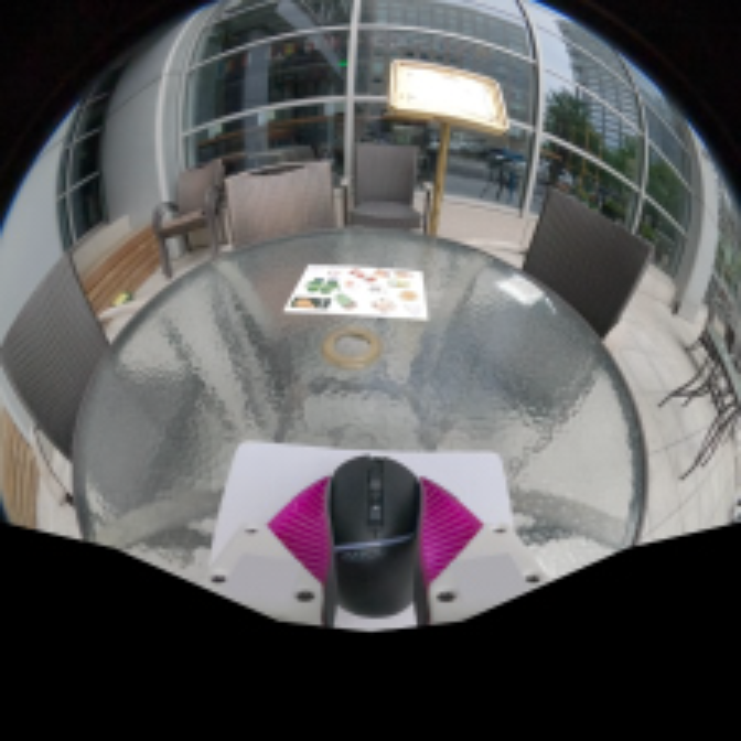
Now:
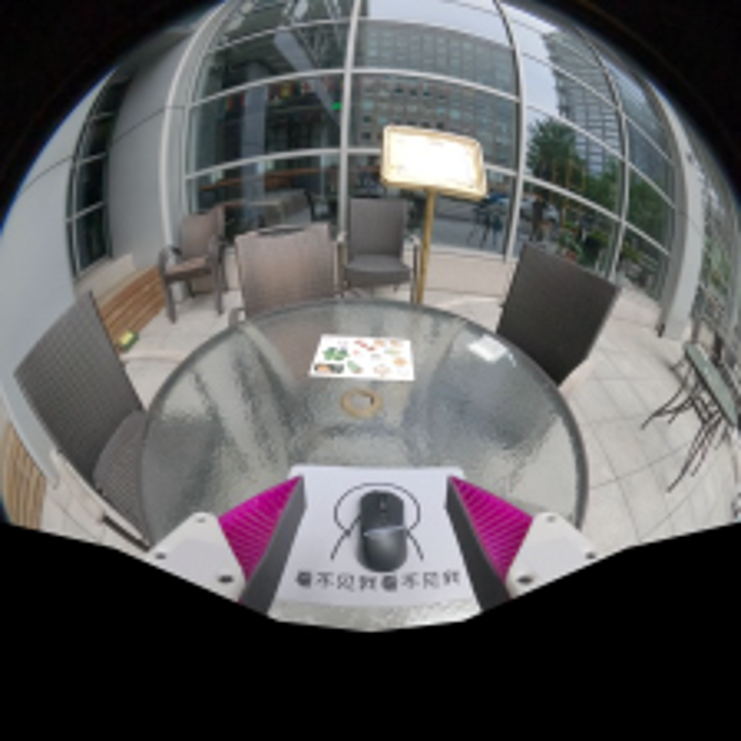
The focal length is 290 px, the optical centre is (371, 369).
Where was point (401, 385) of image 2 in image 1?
[410, 325]
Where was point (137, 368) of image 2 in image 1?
hidden
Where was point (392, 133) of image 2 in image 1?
[399, 67]
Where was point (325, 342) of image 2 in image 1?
[311, 272]
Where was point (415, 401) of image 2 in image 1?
[428, 349]
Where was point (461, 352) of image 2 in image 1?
[487, 290]
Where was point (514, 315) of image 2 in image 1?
[539, 265]
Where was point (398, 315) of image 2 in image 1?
[407, 247]
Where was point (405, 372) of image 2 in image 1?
[415, 308]
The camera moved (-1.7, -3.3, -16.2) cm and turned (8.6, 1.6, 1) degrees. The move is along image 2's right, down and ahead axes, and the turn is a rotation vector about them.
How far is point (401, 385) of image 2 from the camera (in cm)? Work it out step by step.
Match in image 1: (410, 325)
Lens distortion: small
Corrected for the turn = (410, 325) rotated by (-8.6, -1.6, -1) degrees = (401, 368)
Shift in y = 368 - 385 = -17 px
Pixels from centre = 368 - 369 = -1 px
Depth = (focal length · move down - pixels from centre · move ahead) / shift = (290 · (-3.3) - (-1) · (-16.2)) / (-17) = (-957 - 16.2) / (-17) = -973.2 / (-17) = 57.2 cm
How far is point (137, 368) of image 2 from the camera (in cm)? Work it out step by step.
Match in image 1: hidden, so can't triangulate
Depth ≈ 172.0 cm
